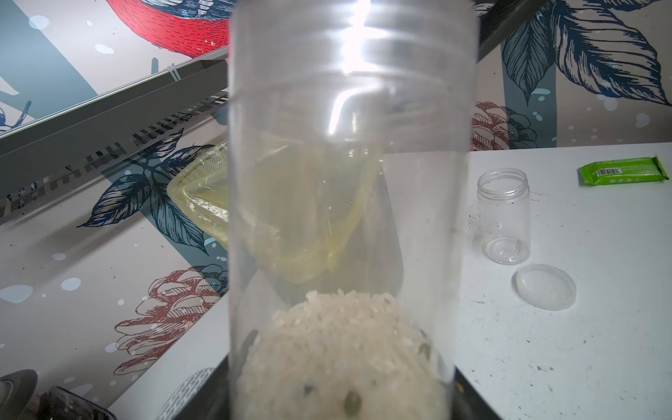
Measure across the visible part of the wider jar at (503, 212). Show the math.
True size: about 13.0 cm
Edges: (502, 168), (506, 264)
Size in the image = sqrt((506 - 502)^2 + (264 - 168)^2) = 96 px
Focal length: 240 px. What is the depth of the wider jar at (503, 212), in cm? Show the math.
Depth = focal length * true size / size in the image = 240 * 13.0 / 96 = 32.5 cm
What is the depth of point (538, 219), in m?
0.370
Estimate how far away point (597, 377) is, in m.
0.220
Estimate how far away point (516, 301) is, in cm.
29.6
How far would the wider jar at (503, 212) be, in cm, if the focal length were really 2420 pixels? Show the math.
Depth = focal length * true size / size in the image = 2420 * 13.0 / 96 = 327.7 cm
